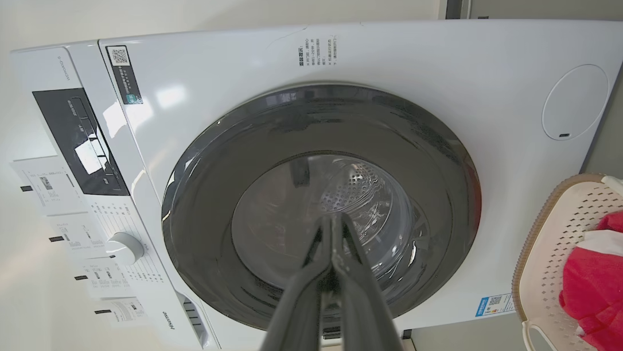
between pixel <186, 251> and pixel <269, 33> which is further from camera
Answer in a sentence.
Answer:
Comparing how far pixel <186, 251> and pixel <269, 33> are from the camera, the farther is pixel <186, 251>.
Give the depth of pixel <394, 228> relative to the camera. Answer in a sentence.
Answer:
Measured from the camera, pixel <394, 228> is 18.2 in away.
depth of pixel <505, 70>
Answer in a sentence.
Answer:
From the viewpoint of this photo, pixel <505, 70> is 13.1 in away.
